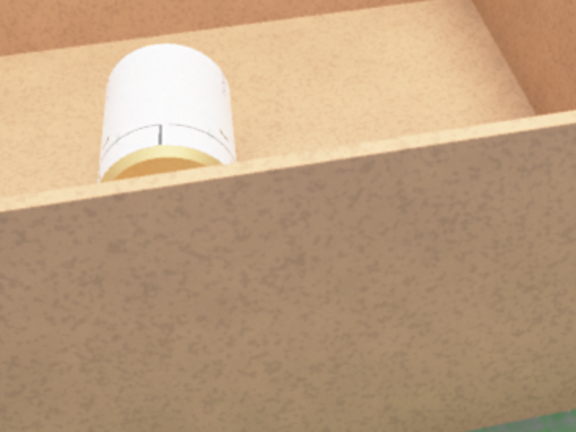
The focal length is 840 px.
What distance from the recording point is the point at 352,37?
2.100 feet

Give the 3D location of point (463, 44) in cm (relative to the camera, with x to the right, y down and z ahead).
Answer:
(13.1, -12.9, 61.6)

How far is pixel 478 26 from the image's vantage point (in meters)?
0.633

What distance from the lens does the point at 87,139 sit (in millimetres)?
579

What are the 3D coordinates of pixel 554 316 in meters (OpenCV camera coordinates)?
(0.109, 0.041, 0.332)

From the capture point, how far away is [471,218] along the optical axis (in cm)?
29.0

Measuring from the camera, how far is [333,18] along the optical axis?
0.664 meters

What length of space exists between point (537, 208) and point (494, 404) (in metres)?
0.117

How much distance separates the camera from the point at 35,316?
29.8 centimetres

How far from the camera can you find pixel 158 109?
464mm

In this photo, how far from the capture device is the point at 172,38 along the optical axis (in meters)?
0.666

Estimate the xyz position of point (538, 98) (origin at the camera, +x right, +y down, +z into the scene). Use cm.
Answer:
(16.4, -7.7, 53.1)

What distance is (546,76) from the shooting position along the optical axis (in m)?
0.508
